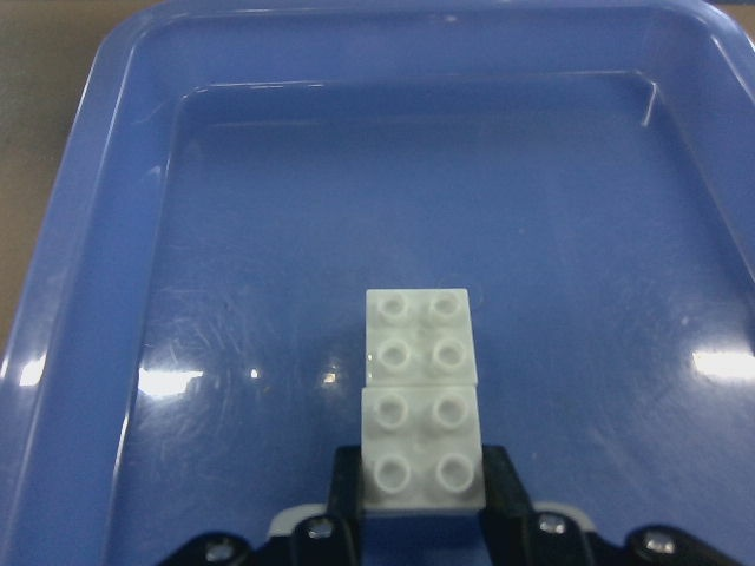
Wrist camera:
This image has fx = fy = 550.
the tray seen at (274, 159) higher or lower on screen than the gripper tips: higher
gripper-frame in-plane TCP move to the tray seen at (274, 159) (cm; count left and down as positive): (+6, -10)
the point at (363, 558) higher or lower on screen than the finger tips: lower
